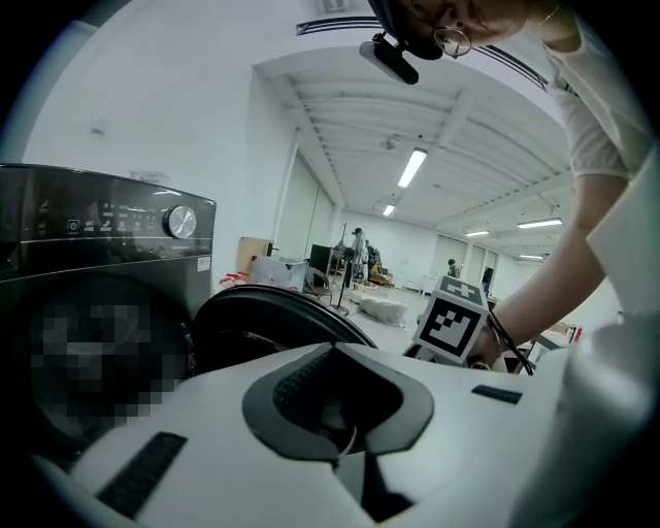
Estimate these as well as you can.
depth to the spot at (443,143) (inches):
55.3
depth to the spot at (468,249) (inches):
177.9
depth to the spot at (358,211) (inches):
208.5
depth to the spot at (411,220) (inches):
191.0
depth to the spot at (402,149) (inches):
80.2
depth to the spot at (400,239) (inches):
199.8
